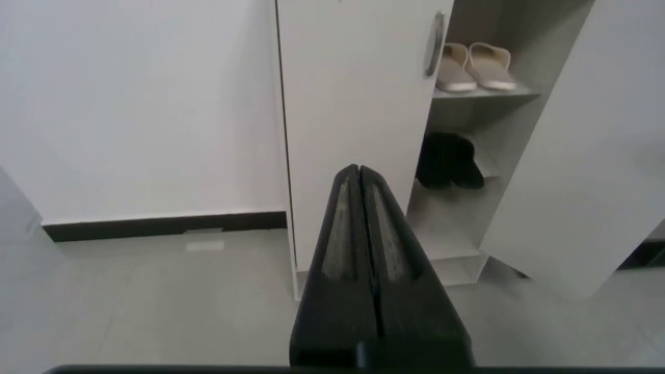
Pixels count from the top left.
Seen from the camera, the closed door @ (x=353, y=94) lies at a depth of 0.58 meters.
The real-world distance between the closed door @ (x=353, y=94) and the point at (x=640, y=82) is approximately 0.49 meters.
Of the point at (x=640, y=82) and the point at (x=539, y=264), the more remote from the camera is the point at (x=539, y=264).
